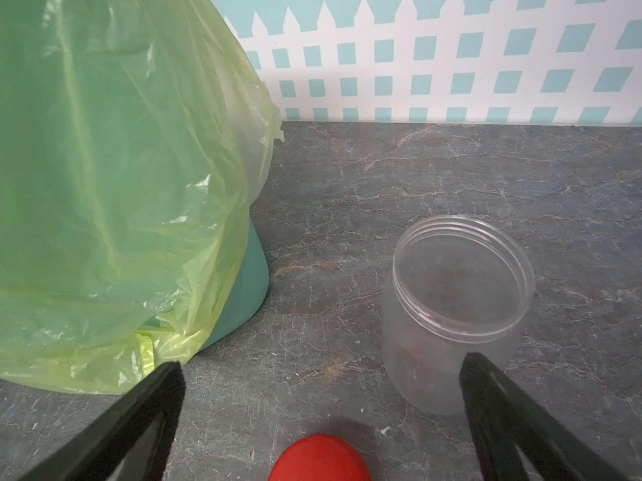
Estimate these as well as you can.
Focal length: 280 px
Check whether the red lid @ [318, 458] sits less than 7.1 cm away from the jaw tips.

no

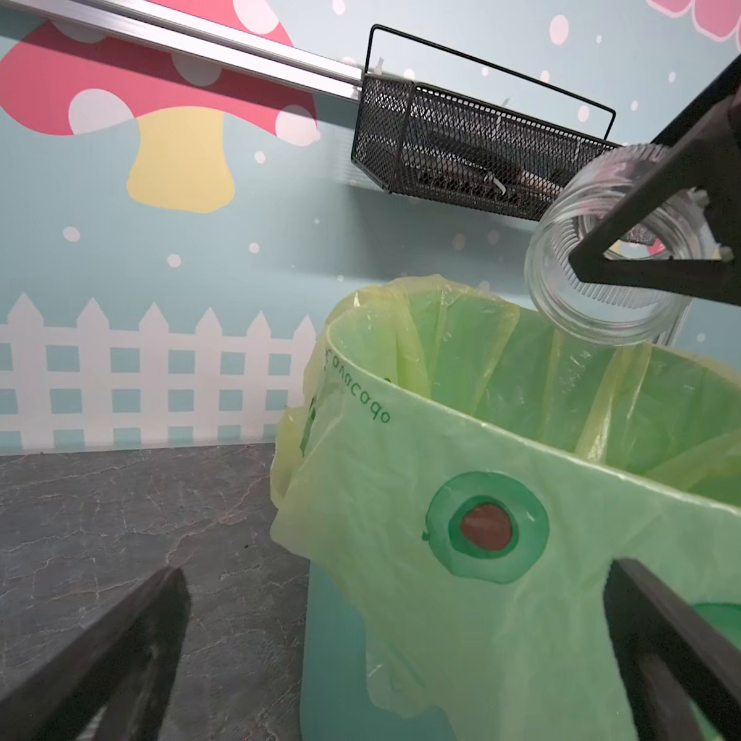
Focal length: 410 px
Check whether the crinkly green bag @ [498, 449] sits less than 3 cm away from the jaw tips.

no

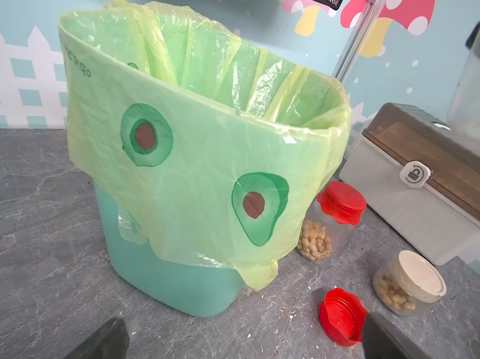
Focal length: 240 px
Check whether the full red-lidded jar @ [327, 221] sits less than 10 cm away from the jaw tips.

no

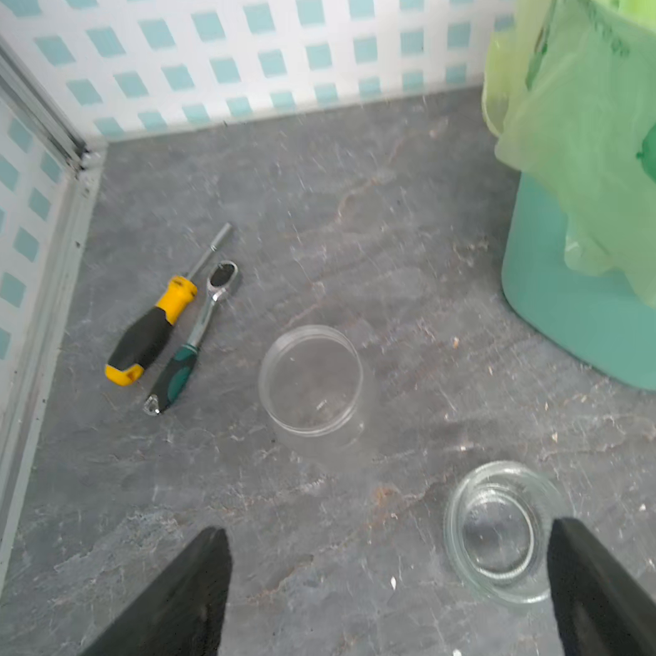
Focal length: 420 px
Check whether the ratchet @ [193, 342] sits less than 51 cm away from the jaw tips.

yes

